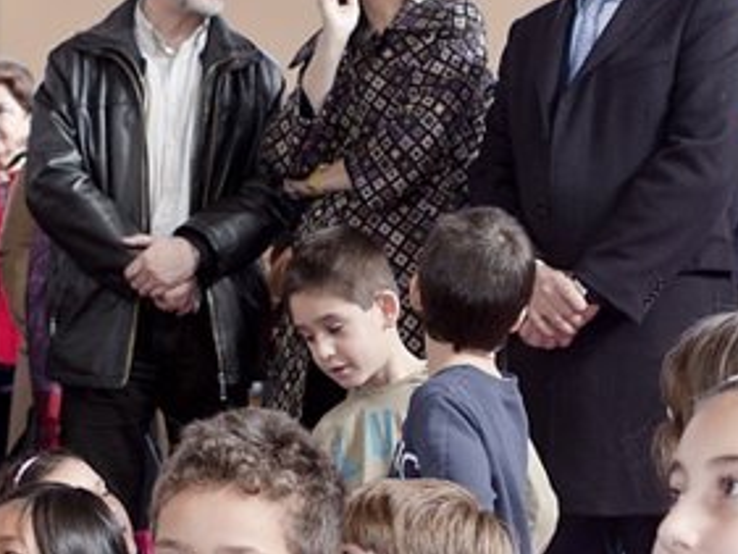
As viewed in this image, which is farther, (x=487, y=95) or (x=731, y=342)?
(x=487, y=95)

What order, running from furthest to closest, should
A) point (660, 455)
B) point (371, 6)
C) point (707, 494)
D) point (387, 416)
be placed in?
point (371, 6) > point (387, 416) > point (660, 455) > point (707, 494)

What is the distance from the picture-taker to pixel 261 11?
31.4 feet

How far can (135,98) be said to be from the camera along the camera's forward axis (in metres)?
3.85

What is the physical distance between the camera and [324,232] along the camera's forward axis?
3.22m

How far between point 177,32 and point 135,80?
6.3 inches

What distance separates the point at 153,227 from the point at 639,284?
45.6 inches

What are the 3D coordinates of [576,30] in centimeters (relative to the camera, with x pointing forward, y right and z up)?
(338, 38, 45)

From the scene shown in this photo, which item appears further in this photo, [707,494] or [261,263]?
[261,263]

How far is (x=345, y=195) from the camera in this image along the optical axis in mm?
3545

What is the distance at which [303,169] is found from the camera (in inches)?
143

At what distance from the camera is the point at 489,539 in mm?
2576

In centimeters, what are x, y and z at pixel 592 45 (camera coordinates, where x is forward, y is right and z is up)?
(333, 40, 42)

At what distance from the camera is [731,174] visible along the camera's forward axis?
3202mm

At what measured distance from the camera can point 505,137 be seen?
343 cm

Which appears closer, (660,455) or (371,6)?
(660,455)

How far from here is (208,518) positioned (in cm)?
209

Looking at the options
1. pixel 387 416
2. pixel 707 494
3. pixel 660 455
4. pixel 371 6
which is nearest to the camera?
pixel 707 494

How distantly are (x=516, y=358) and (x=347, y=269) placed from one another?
15.4 inches

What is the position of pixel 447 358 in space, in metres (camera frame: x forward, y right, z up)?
(2.98, 0.13, -0.13)

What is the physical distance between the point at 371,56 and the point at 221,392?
0.74 metres

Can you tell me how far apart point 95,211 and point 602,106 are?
42.2 inches

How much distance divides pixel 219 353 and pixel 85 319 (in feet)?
0.92
